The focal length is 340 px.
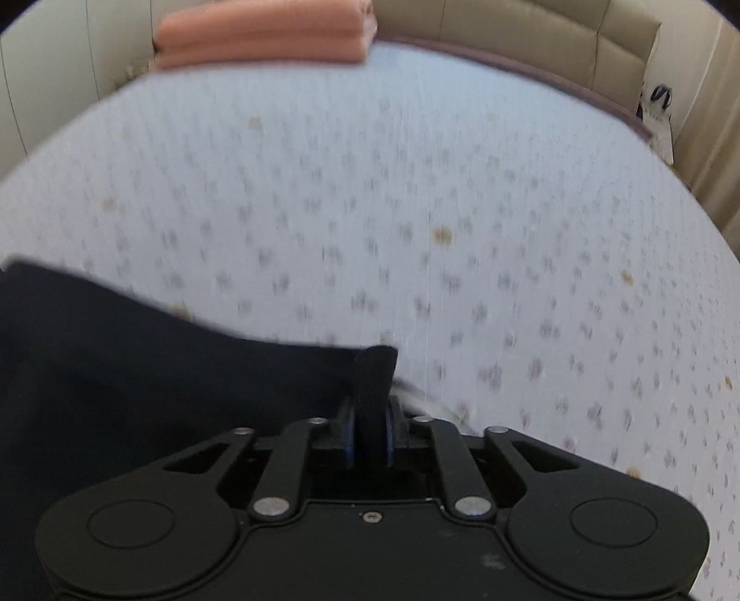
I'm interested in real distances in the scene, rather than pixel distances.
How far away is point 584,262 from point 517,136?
36.2cm

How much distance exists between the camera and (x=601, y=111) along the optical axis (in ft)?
3.336

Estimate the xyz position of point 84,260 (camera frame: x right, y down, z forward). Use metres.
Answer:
(-0.304, -0.067, 0.259)

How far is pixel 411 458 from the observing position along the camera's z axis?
92 millimetres

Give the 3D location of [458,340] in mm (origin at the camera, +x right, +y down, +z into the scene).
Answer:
(63, 13, 258)

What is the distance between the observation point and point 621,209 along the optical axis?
0.471 metres

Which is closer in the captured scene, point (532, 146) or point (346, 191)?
point (346, 191)

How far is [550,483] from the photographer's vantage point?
0.063 meters

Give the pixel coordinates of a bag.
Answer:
(656, 107)

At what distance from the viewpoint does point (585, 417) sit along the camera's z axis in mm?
234

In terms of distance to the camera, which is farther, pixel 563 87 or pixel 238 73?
pixel 563 87

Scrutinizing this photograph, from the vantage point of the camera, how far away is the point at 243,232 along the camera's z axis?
0.989ft

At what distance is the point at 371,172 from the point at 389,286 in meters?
0.184

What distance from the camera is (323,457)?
8.7 cm

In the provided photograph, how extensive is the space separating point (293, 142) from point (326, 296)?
28.3cm

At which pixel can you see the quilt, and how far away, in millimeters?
[416, 184], 383 millimeters

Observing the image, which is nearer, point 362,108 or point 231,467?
point 231,467

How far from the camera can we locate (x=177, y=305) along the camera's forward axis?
24.5 centimetres

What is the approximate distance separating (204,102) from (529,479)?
2.404ft
